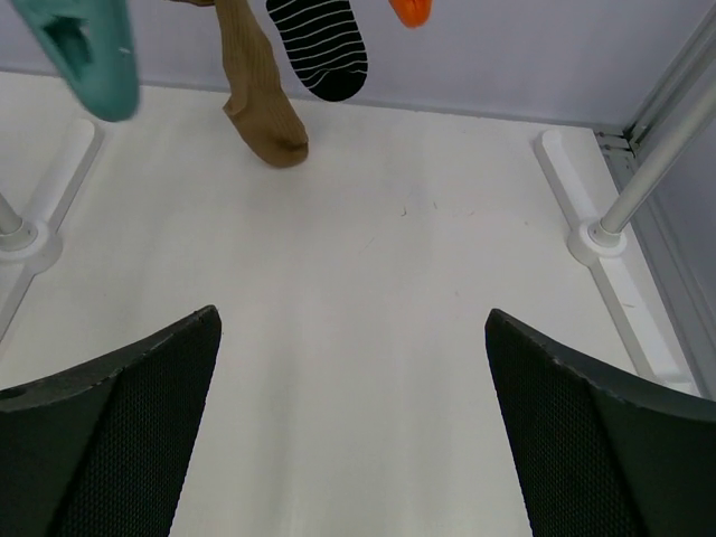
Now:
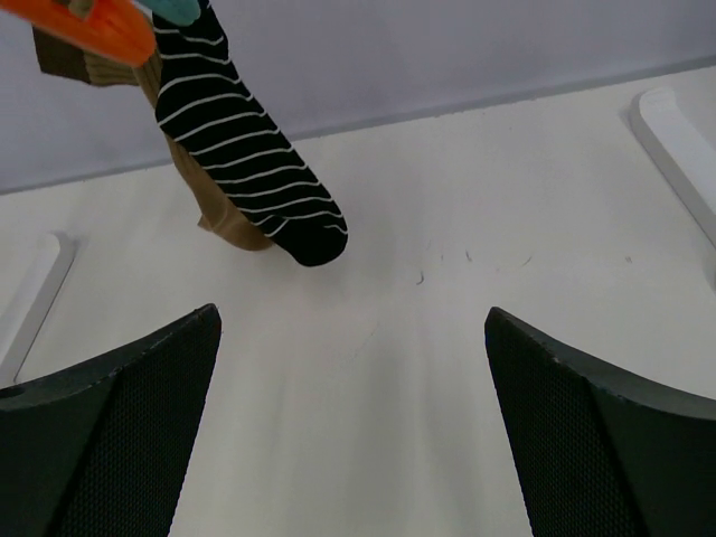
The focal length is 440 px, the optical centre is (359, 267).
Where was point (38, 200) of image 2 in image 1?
[41, 87]
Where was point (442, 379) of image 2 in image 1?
[418, 273]
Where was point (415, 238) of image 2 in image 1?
[400, 188]
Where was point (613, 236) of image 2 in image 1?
[520, 210]
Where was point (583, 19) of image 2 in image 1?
[519, 74]
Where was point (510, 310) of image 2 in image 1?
[460, 240]
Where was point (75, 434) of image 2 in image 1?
on the gripper
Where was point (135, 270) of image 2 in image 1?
[168, 168]
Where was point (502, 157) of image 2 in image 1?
[458, 149]
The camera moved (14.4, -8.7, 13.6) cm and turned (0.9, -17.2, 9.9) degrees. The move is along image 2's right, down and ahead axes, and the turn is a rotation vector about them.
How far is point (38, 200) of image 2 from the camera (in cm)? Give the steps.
Match in image 1: (41, 87)
Lens distortion: small
Corrected for the turn = (41, 87) rotated by (-0.9, 17.2, -9.9) degrees = (191, 160)
Disparity in x = 191 - 38 = 153 px
Pixels from centre = 191 - 359 = -168 px
Depth = (focal length * move right - pixels from centre * move ahead) / disparity = (440 * 14.4 - (-168) * 13.6) / 153 = (6336 - (-2284.8)) / 153 = 8620.8 / 153 = 56.3 cm
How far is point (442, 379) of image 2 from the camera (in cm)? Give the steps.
Match in image 1: (418, 273)
Lens distortion: small
Corrected for the turn = (418, 273) rotated by (-0.9, 17.2, -9.9) degrees = (563, 257)
Disparity in y = 257 - 379 = -122 px
Pixels from centre = 257 - 267 = -10 px
Depth = (focal length * move down - pixels from centre * move ahead) / disparity = (440 * (-8.7) - (-10) * 13.6) / (-122) = (-3828 - (-136)) / (-122) = -3692 / (-122) = 30.3 cm
